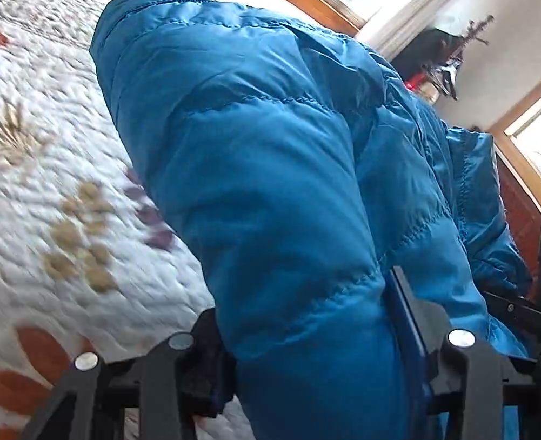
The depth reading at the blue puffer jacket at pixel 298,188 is 92mm.
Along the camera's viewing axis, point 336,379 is 79mm out.
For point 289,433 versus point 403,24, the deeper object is point 403,24.
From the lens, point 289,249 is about 86mm away.
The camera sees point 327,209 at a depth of 93mm.
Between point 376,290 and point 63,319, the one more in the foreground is point 376,290.
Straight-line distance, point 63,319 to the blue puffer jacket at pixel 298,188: 162mm.
